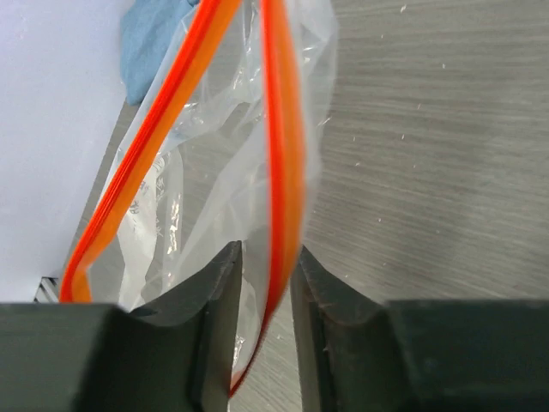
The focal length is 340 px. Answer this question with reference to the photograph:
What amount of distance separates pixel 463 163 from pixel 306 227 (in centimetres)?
13.6

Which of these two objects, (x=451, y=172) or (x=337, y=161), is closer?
(x=451, y=172)

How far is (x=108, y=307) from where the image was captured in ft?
0.116

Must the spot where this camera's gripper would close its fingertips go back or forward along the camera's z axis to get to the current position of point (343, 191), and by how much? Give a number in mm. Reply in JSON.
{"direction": "forward", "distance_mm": 146}

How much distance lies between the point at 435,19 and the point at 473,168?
0.136 metres

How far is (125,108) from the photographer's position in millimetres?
589

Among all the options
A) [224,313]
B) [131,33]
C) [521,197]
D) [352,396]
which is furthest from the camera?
[131,33]

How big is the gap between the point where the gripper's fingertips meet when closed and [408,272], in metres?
0.147

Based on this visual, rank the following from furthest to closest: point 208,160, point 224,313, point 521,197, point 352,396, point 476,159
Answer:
point 208,160
point 476,159
point 521,197
point 224,313
point 352,396

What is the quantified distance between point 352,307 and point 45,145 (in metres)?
0.659

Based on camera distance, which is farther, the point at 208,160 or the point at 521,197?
the point at 208,160

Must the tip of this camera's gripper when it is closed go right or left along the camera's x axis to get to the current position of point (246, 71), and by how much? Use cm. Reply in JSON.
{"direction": "left", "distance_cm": 2.6}

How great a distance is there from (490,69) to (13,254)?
0.728 m

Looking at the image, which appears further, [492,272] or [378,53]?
[378,53]

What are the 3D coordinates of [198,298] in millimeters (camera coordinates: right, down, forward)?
(-18, 22, 85)

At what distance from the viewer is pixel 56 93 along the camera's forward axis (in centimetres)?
56.8

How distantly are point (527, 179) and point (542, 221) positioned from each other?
0.094ft

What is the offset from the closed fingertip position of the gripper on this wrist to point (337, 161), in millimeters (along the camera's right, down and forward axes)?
(63, -61, 156)

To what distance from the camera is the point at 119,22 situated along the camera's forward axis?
1.999 feet

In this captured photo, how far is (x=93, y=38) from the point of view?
585 mm

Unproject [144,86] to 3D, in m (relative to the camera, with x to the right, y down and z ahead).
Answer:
(-0.196, -0.194, 0.525)

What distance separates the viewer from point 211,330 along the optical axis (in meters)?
0.076

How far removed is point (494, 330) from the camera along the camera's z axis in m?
0.032

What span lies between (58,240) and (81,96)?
0.895 ft

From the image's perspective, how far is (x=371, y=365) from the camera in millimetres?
43

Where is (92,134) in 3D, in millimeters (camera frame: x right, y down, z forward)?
(-334, -142, 628)

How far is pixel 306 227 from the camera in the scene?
0.309 m
